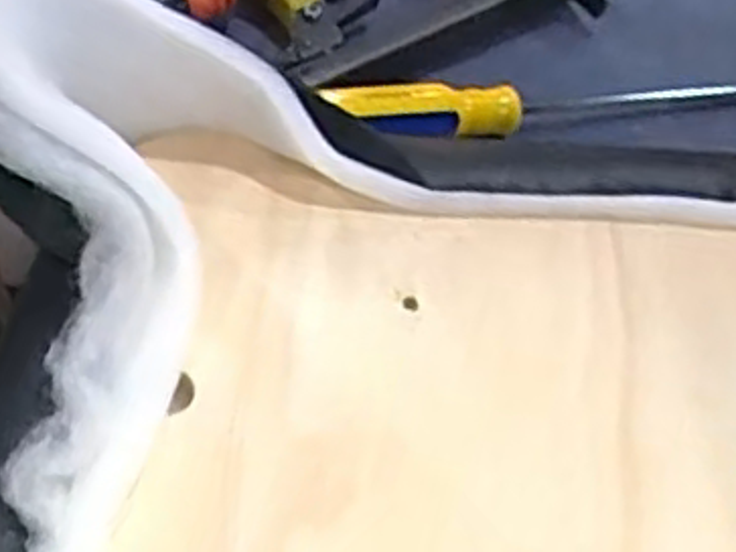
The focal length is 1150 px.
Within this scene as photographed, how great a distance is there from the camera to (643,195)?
49.3 centimetres

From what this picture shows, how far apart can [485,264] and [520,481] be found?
97 millimetres

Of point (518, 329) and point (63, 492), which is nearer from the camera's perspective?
point (63, 492)

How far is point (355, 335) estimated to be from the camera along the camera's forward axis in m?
0.430

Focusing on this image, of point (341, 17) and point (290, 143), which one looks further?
point (341, 17)

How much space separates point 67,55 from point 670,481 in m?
0.272

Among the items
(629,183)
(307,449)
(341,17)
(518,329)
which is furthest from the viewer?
(341,17)

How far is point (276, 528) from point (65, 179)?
5.36 inches

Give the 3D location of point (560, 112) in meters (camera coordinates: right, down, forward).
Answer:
(0.092, -0.080, 0.577)

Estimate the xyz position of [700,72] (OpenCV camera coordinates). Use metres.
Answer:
(0.167, -0.104, 0.607)

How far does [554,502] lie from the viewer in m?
0.398

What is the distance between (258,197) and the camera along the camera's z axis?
46.5cm

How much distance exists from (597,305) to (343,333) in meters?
0.100

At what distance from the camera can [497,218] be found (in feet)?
1.559

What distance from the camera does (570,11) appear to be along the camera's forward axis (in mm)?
605

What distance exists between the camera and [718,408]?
0.432 m

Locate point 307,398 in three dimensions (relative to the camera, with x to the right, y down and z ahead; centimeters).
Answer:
(-2.2, 4.3, 40.7)

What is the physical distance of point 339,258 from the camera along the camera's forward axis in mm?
453

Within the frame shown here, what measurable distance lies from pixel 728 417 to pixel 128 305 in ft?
0.712

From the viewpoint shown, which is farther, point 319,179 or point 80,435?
point 319,179

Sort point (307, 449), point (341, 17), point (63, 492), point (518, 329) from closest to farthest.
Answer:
point (63, 492) < point (307, 449) < point (518, 329) < point (341, 17)

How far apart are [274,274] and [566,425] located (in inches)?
4.72

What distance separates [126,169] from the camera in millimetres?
393
